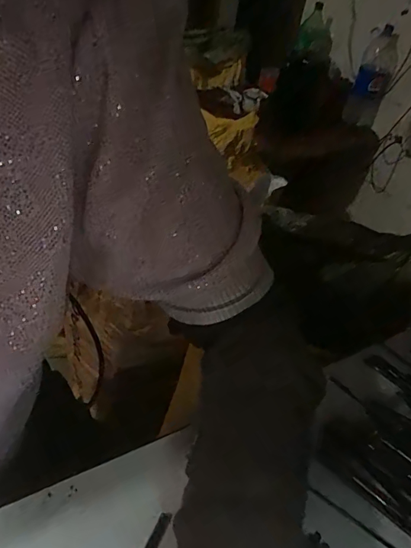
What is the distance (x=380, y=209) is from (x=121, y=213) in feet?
4.761

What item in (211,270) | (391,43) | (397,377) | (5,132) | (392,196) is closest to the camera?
(5,132)

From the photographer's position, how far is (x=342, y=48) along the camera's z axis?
136.8cm

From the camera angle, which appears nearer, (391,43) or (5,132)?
(5,132)

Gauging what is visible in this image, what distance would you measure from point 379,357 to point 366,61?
1247 millimetres

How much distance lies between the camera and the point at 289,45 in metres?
1.565

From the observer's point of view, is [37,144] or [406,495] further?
[406,495]

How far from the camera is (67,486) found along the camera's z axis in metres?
0.260

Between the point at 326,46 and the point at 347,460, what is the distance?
1.383m

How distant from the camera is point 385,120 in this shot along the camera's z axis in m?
1.364

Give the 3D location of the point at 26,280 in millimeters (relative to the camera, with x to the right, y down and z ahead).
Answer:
(-80, 3, 194)

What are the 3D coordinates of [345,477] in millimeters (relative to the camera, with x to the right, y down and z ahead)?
(91, 133, 284)

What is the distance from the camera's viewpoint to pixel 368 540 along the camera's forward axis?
258 millimetres

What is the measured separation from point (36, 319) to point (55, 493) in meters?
0.121

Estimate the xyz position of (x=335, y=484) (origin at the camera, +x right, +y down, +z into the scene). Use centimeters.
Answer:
(8.4, 13.5, 28.0)

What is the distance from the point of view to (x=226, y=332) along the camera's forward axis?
10.13 inches

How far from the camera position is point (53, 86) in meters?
0.170

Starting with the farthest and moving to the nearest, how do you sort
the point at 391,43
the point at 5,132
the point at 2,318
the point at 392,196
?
the point at 392,196 > the point at 391,43 > the point at 2,318 > the point at 5,132

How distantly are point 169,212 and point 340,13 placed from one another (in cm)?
142.7

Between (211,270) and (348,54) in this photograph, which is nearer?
(211,270)

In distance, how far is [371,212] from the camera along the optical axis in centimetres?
159.1

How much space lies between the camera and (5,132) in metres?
0.169

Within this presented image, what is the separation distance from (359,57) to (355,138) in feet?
0.790
